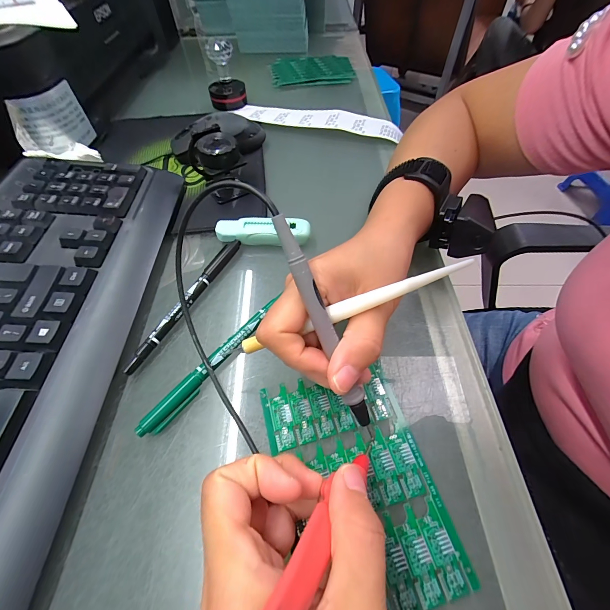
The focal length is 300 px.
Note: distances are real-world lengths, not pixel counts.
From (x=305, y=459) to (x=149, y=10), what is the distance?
2.379ft

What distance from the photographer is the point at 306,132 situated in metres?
0.40

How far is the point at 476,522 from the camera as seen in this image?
0.17m

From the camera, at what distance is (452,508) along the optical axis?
170 millimetres

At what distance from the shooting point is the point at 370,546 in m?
0.11

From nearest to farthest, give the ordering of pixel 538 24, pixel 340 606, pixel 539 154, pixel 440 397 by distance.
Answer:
pixel 340 606 < pixel 440 397 < pixel 539 154 < pixel 538 24

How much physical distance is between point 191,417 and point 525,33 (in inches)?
87.49

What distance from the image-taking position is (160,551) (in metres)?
0.16

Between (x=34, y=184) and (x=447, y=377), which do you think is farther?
(x=34, y=184)

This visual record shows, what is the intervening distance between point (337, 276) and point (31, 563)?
0.22m

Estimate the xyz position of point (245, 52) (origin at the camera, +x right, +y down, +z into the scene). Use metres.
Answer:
(-0.113, -0.476, 0.565)

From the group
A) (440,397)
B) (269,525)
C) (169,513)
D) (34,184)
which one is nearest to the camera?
(269,525)

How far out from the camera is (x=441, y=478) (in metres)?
0.18

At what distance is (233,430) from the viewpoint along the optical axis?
0.19 meters

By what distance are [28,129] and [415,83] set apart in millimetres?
2057

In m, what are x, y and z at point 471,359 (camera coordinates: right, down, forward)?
(0.125, 0.041, 0.224)

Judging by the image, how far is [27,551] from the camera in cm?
15.4

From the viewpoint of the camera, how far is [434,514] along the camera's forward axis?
16.6 cm

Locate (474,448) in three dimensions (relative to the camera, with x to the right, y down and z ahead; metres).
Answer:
(0.108, 0.091, 0.190)

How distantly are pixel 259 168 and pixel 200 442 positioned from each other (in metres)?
0.30

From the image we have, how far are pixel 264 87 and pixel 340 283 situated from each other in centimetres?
48.0

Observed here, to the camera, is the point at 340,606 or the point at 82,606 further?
the point at 82,606

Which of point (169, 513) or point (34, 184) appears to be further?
point (34, 184)
